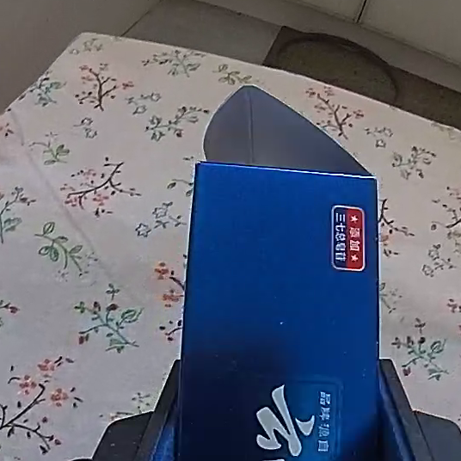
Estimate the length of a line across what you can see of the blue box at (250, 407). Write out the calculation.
True span ≈ 3.8 cm
Edge pixels: (179, 404), (378, 414)
Span in the image = √((378 − 179)² + (414 − 404)²) = 199 px
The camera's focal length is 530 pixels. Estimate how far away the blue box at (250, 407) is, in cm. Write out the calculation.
Distance = focal length × true span ÷ span in the image = 530 × 3.8 ÷ 199 = 10.1 cm
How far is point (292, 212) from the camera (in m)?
0.107
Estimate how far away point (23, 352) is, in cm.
27.8
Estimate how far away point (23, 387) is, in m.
0.266
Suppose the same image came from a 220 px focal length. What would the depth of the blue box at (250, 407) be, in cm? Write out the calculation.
Distance = focal length × true span ÷ span in the image = 220 × 3.8 ÷ 199 = 4.2 cm
